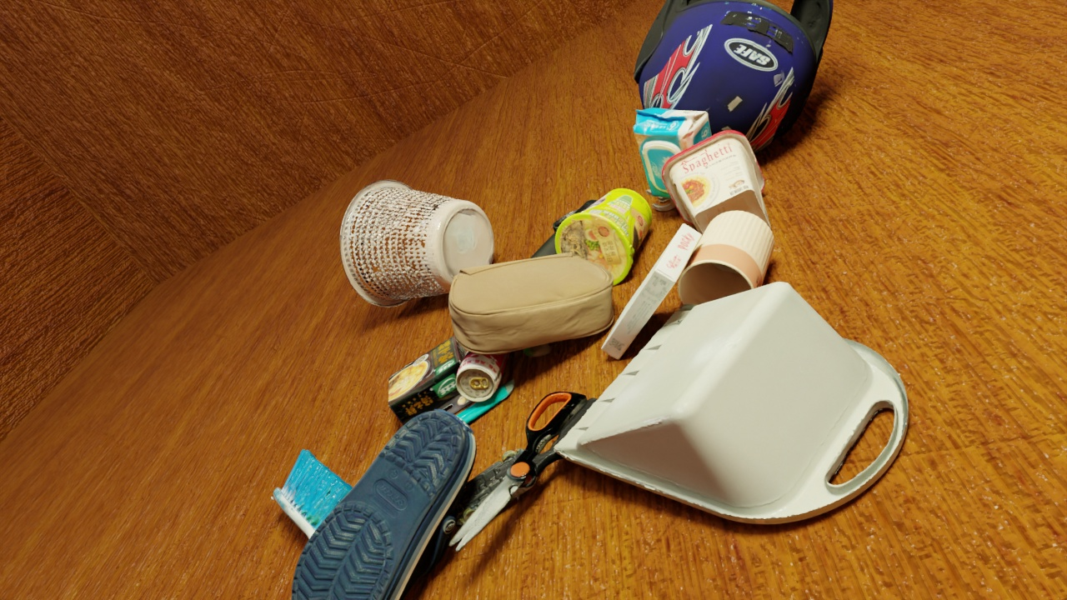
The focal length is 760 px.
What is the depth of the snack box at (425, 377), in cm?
103.1
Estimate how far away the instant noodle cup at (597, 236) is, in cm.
106.0
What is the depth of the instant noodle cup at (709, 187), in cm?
95.9
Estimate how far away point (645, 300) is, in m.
0.832
